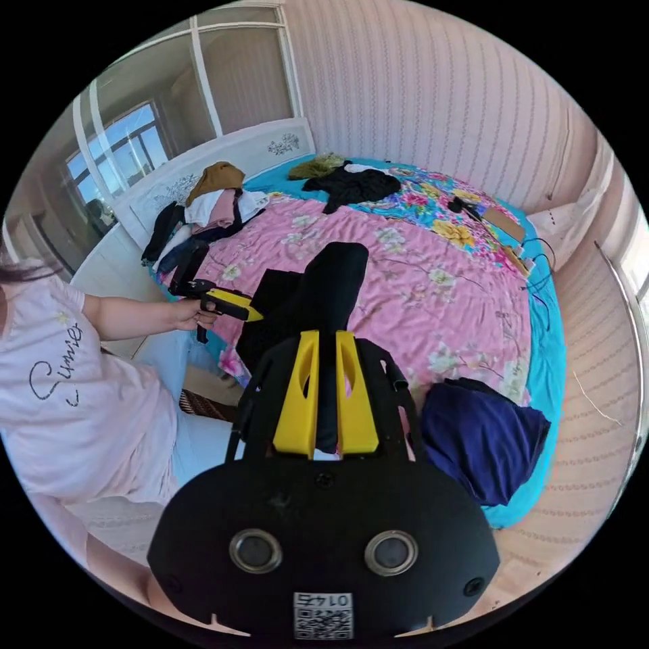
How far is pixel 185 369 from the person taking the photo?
27.41 inches

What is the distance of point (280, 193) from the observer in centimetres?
114.6

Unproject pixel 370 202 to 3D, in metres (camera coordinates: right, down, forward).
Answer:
(0.277, -0.745, 0.943)

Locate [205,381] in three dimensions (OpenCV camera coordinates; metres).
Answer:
(-0.680, 0.295, 0.966)

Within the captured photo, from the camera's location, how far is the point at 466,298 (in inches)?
22.37

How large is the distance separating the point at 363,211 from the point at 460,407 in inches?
38.78

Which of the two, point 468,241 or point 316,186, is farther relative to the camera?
point 316,186

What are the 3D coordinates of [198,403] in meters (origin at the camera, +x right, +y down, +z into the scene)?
(-0.559, 0.325, 0.714)

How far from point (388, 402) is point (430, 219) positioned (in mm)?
1117

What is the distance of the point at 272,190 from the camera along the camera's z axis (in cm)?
119.9

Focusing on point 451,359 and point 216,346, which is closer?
point 451,359

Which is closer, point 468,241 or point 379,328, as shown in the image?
point 379,328

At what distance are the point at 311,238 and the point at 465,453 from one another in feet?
3.086

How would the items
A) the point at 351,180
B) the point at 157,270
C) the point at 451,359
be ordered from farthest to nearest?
the point at 351,180
the point at 157,270
the point at 451,359

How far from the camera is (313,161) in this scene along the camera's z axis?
1.245 metres

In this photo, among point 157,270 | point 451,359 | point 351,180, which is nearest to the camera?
point 451,359

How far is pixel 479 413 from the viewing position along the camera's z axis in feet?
0.993

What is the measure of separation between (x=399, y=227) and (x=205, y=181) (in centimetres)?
105.0

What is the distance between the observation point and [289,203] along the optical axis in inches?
39.77

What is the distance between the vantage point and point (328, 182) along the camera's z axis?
1071 mm

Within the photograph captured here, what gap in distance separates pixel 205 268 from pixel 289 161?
5.455ft

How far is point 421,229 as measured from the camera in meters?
0.772

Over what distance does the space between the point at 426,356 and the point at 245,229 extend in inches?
42.33
